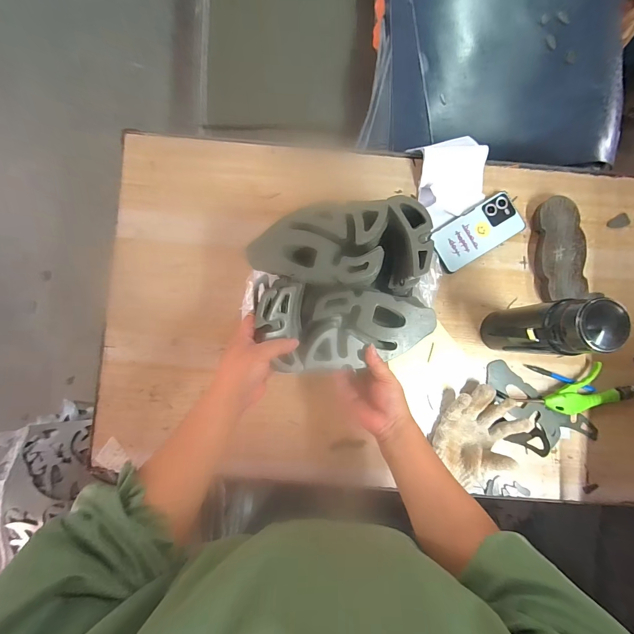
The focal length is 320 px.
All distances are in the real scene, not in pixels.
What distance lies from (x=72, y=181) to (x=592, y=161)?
2.107 meters

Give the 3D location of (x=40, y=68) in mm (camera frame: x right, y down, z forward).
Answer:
(-1236, -1115, 1560)

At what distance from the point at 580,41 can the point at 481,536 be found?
121.6 cm

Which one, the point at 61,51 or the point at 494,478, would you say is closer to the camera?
the point at 494,478

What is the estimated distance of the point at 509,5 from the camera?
863 mm

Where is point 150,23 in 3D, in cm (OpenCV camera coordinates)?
(-72.5, -128.5, 150.2)

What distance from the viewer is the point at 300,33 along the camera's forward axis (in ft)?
3.692

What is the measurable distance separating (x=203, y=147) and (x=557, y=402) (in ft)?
2.561

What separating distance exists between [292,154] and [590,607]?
705 millimetres

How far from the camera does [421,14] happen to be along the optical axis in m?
0.856

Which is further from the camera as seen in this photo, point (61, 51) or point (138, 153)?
point (61, 51)

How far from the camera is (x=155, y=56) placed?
1533 mm

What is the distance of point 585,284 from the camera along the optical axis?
0.542 m

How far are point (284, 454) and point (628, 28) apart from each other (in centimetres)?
173.6

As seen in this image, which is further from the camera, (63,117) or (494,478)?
(63,117)

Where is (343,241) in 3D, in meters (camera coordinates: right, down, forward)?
(0.038, -0.101, 0.434)

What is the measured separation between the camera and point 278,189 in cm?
60.1

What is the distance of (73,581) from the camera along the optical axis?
236 mm

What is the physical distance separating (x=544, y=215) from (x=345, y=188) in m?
0.360

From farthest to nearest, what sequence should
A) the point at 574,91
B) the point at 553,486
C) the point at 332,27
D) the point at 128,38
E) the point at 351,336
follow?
the point at 128,38 → the point at 332,27 → the point at 574,91 → the point at 553,486 → the point at 351,336

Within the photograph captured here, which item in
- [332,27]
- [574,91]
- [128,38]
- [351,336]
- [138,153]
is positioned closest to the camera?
[351,336]

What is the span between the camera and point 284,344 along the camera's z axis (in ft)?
1.363

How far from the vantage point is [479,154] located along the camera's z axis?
55.7 centimetres
